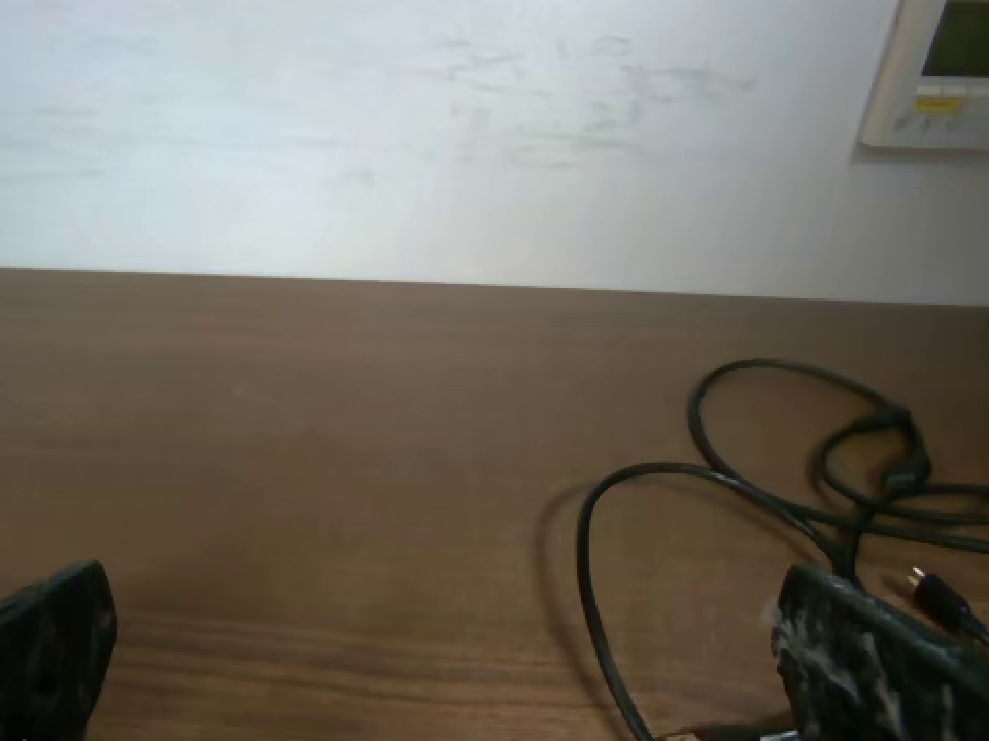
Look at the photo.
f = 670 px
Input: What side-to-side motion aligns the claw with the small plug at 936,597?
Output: For the small plug at 936,597: 22.4 centimeters right.
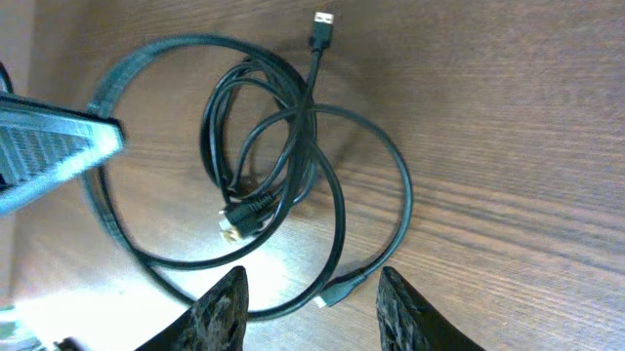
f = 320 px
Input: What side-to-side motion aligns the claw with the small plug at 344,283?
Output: For the small plug at 344,283: 2.5 centimeters right.
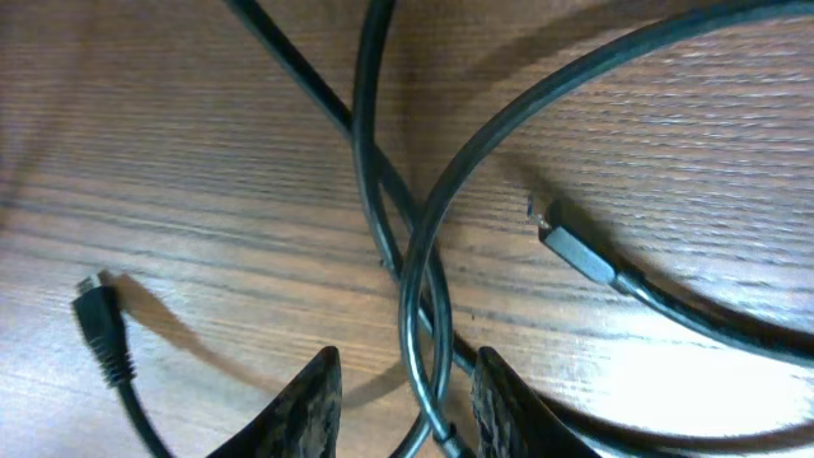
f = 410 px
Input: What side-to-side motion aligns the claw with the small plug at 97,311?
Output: For the small plug at 97,311: 12.5 centimeters left.
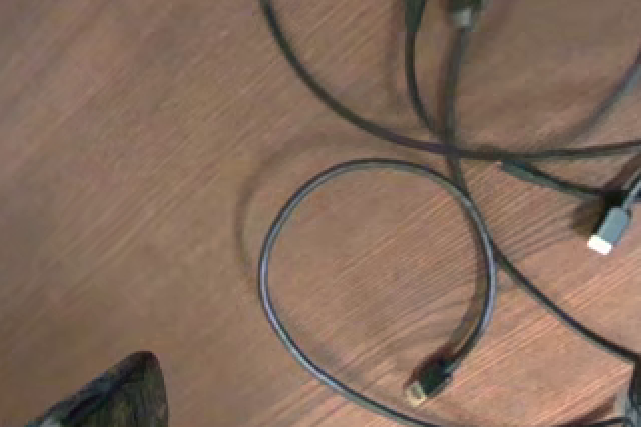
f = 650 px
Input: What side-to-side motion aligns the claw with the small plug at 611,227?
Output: For the small plug at 611,227: 12.1 centimeters right.
